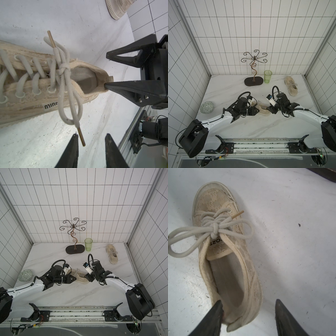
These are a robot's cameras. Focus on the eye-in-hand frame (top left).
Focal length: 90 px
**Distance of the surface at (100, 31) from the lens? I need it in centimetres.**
31.4 cm.

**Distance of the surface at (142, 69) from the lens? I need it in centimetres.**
18.9 cm.

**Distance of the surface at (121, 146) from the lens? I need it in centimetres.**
31.6 cm.

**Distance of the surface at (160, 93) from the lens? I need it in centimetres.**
11.5 cm.

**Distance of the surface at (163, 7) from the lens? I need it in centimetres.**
46.4 cm.

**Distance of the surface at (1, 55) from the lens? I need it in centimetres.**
9.4 cm.

